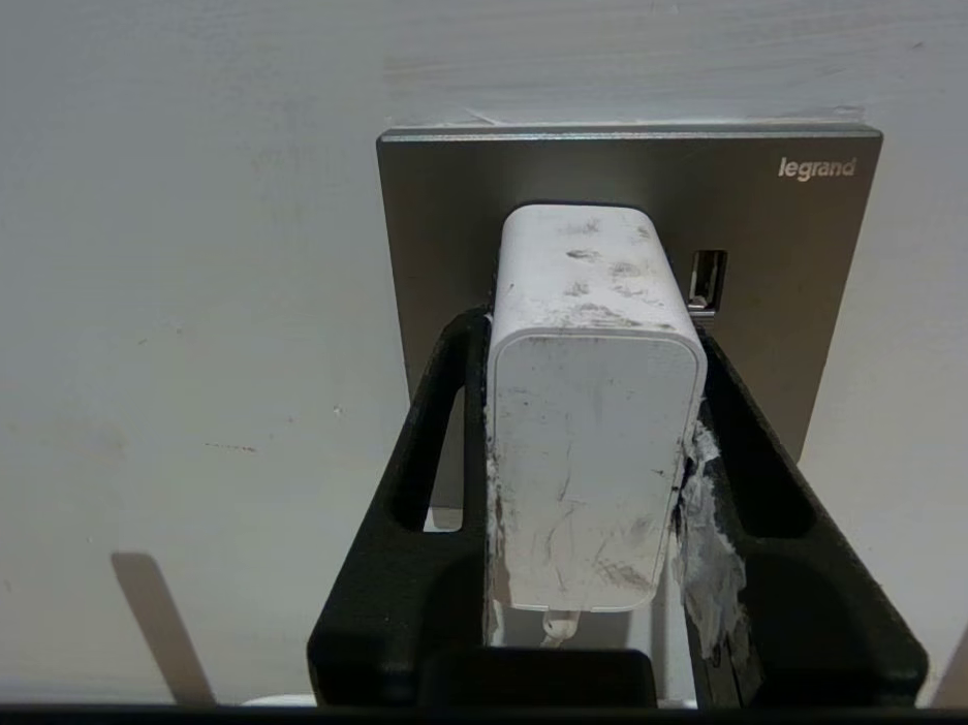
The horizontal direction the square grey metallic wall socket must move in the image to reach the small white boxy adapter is left.
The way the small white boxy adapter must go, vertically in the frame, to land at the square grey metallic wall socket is up.
